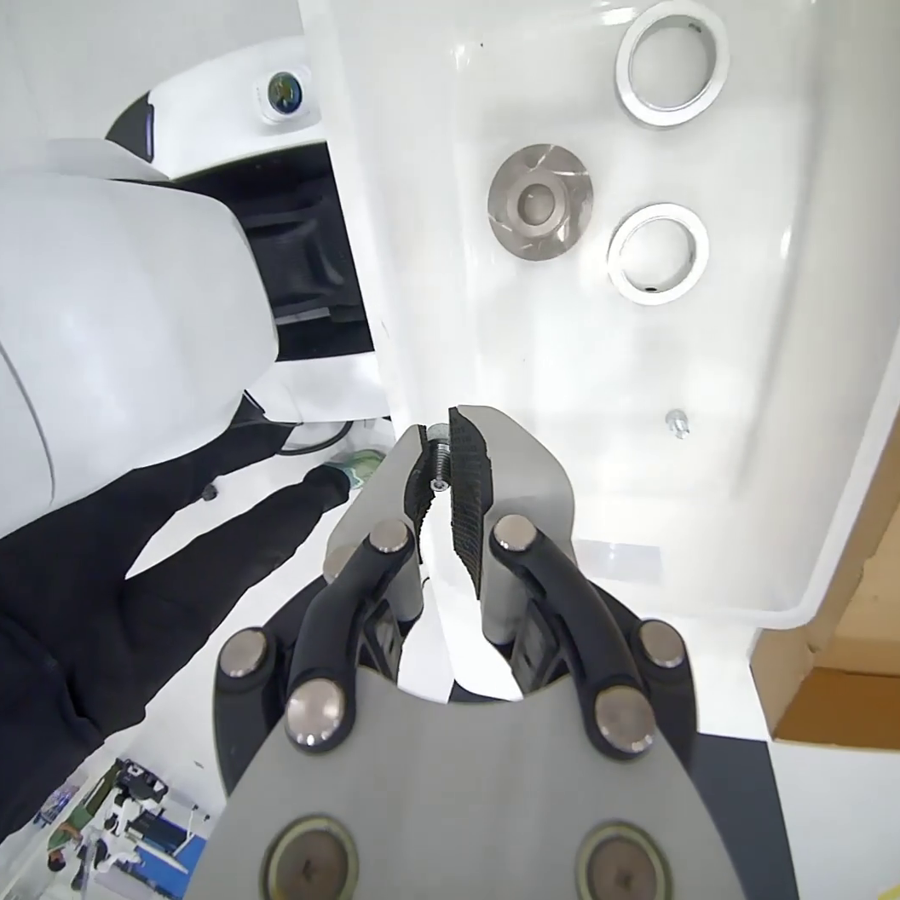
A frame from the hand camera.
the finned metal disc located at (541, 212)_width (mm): 55
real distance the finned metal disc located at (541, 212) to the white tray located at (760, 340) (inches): 5.6
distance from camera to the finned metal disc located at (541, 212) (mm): 205
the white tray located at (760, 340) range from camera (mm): 221
